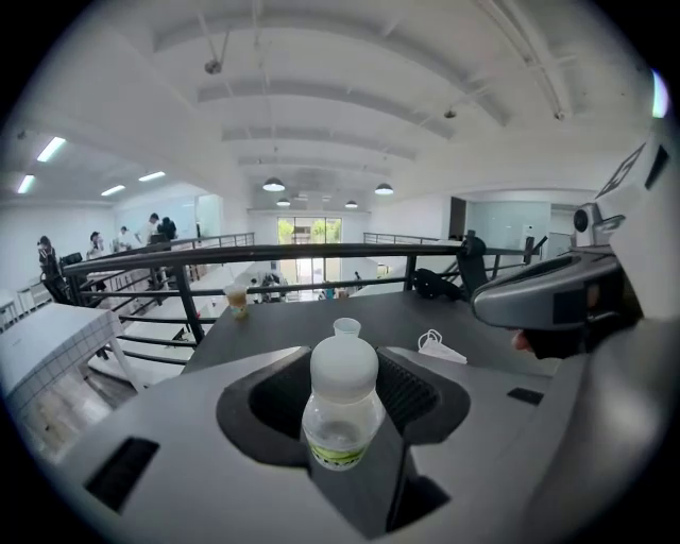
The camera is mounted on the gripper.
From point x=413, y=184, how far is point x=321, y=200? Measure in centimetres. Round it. approximately 401 cm
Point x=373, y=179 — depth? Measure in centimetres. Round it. approximately 628 cm
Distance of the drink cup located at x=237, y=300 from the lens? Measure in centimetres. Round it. approximately 57 cm
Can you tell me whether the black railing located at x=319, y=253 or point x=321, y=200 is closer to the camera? the black railing located at x=319, y=253
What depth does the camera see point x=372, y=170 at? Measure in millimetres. approximately 5645 mm
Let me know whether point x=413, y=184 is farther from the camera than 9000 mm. no
